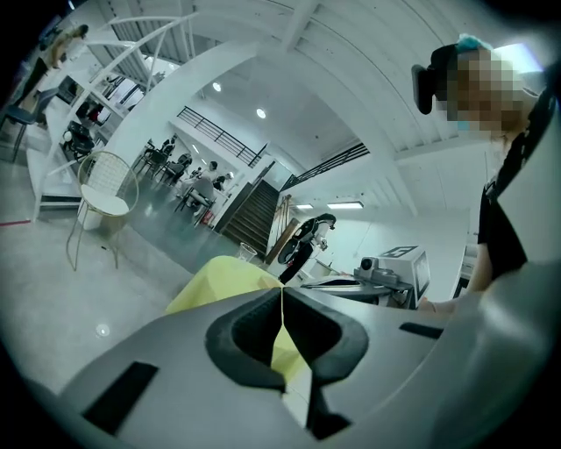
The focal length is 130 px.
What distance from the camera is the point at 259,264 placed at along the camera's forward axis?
8.824ft

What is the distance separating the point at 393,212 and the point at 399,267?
315.5 centimetres

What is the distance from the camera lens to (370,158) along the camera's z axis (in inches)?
74.80

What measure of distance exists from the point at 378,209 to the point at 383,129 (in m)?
1.974

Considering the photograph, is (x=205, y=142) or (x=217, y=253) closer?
(x=217, y=253)

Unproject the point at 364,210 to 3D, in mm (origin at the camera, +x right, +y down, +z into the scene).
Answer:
(2168, -338, 3091)

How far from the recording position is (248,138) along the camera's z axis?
624.5 centimetres

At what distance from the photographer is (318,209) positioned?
15.758 ft

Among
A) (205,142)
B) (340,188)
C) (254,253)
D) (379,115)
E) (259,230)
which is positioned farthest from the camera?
(205,142)

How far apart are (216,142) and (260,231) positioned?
5.233 m

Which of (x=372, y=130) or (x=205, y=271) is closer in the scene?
(x=205, y=271)

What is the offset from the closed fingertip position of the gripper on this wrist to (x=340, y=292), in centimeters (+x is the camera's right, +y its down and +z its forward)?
(5.7, 2.0, 1.7)

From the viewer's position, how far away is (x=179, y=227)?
1.694m

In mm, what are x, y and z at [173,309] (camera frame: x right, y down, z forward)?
(-430, 343, 392)

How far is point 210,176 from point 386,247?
4.394 meters

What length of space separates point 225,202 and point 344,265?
2.961m

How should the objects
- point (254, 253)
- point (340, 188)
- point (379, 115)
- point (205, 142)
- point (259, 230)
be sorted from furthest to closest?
point (205, 142) → point (259, 230) → point (340, 188) → point (379, 115) → point (254, 253)

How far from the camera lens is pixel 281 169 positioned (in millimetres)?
7294

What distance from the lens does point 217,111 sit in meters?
5.240

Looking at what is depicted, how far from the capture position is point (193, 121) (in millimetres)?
4939

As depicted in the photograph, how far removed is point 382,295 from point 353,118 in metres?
1.927

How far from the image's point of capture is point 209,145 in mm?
5462

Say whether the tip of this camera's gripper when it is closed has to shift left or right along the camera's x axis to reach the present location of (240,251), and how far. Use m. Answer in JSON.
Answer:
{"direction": "left", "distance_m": 0.200}

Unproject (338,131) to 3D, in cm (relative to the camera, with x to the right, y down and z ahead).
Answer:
(239.2, -380.4, 452.4)

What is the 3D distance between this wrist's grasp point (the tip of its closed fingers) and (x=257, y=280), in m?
0.624

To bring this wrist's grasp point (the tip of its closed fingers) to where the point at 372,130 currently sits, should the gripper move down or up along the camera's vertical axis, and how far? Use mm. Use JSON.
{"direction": "up", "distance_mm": 1205}

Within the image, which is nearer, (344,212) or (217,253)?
(217,253)
